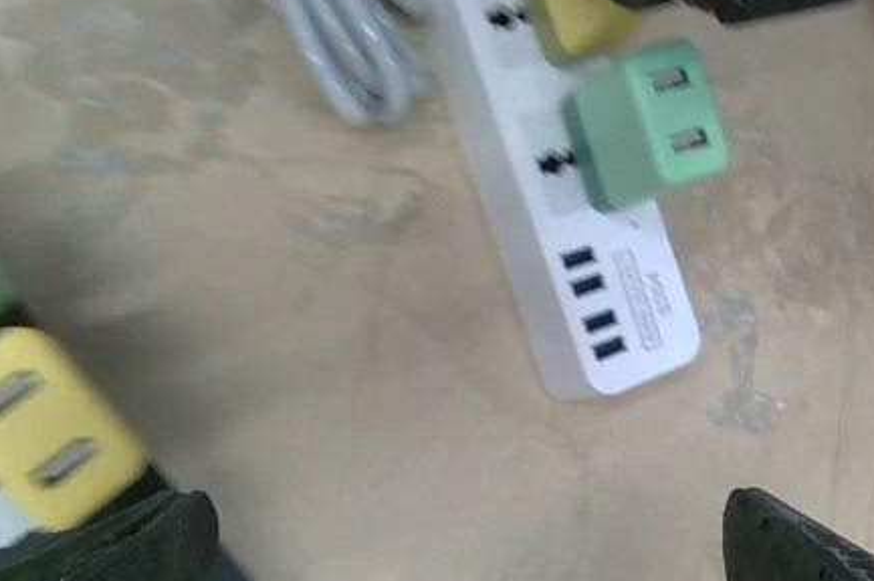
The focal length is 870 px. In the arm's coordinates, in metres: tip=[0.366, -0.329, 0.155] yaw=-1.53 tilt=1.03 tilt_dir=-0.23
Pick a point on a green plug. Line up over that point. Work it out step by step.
Green plug: at (642, 113)
Spot straight below the gripper: (305, 499)
Gap right in the picture ≈ 0.073 m
Gap up in the picture ≈ 0.107 m
Picture right, in the arm's axes = (cos(yaw), sin(yaw)) = (cos(-1.53), sin(-1.53)) = (0.041, -0.999)
Picture up, in the arm's axes = (-sin(yaw), cos(yaw)) = (0.999, 0.041)
Move = gap right × picture right + gap up × picture up = 0.073 × (0.041, -0.999) + 0.107 × (0.999, 0.041) = (0.110, -0.069) m
Target = tip + move = (0.366, -0.329) + (0.110, -0.069) = (0.476, -0.398) m
Distance to move = √(0.110² + (-0.069)²) = 0.130 m
Lined up before the move (within 0.02 m)? 0.130 ≥ 0.02, so no
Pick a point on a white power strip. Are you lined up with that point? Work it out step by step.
White power strip: at (594, 269)
Spot straight below the gripper: (305, 499)
Gap right in the picture ≈ 0.085 m
Gap up in the picture ≈ 0.075 m
Picture right, in the arm's axes = (cos(yaw), sin(yaw)) = (cos(-1.53), sin(-1.53)) = (0.041, -0.999)
Picture up, in the arm's axes = (-sin(yaw), cos(yaw)) = (0.999, 0.041)
Move = gap right × picture right + gap up × picture up = 0.085 × (0.041, -0.999) + 0.075 × (0.999, 0.041) = (0.078, -0.082) m
Target = tip + move = (0.366, -0.329) + (0.078, -0.082) = (0.444, -0.411) m
Distance to move = √(0.078² + (-0.082)²) = 0.113 m
Lined up (within 0.02 m)? 0.113 ≥ 0.02, so no
